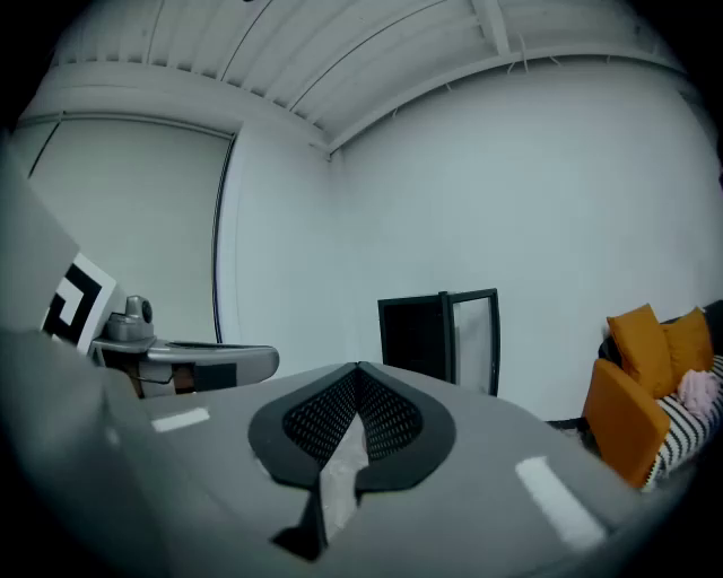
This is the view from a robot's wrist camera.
Quick one: depth of point (x=456, y=191)?
=> Approximately 101.2 centimetres.
Quick one: depth of point (x=302, y=343)?
=> Approximately 122.1 centimetres.
Quick one: depth of point (x=427, y=202)?
=> Approximately 115.0 centimetres.
